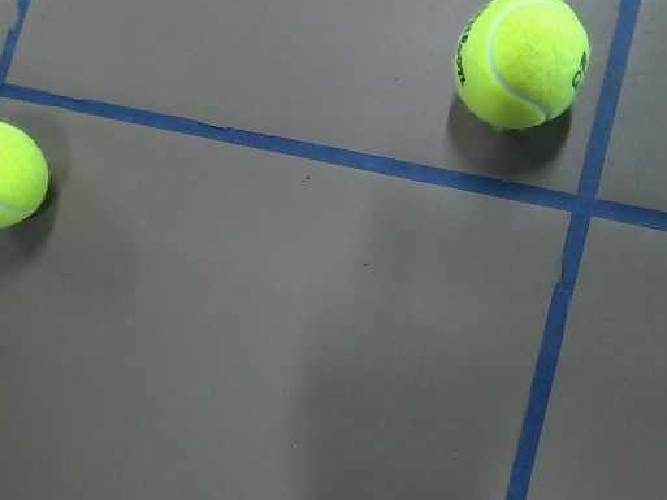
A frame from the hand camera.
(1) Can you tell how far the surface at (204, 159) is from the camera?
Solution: I'd estimate 38.8 cm.
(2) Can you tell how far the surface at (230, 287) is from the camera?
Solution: I'd estimate 37.3 cm.
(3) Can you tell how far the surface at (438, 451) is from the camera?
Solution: I'd estimate 33.3 cm.
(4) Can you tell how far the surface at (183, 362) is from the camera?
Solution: I'd estimate 37.3 cm.
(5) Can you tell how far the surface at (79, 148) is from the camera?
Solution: I'd estimate 41.0 cm.
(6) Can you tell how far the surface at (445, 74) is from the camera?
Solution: I'd estimate 35.9 cm.
